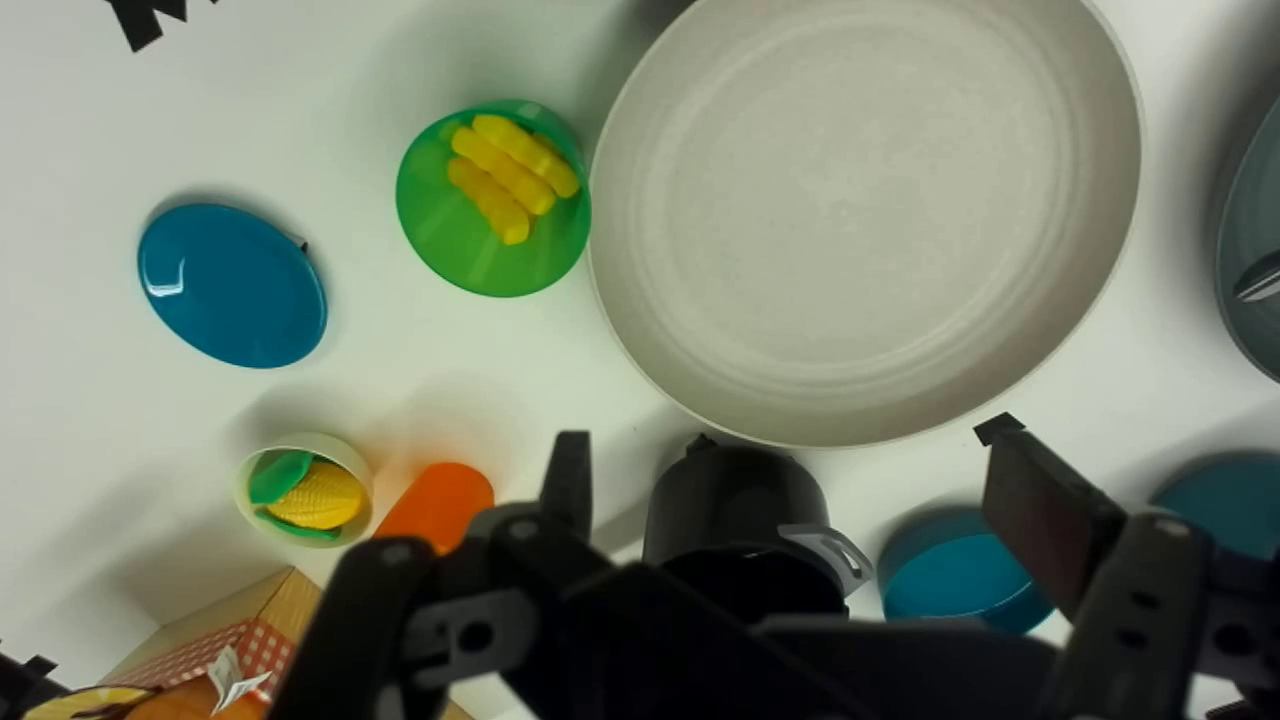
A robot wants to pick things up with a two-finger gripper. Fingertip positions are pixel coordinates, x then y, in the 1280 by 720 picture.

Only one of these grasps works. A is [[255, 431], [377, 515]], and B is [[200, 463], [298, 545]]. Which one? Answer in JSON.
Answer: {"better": "A", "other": "slips"}

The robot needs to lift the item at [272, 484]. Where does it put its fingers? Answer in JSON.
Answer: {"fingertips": [[237, 445], [377, 515]]}

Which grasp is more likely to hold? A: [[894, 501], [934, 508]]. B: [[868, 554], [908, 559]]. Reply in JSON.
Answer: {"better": "B", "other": "finger_hits_object"}

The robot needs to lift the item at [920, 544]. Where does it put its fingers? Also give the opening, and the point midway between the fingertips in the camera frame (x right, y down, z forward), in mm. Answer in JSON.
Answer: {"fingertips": [[864, 568], [924, 578]], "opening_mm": 42, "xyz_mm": [168, 142, 492]}

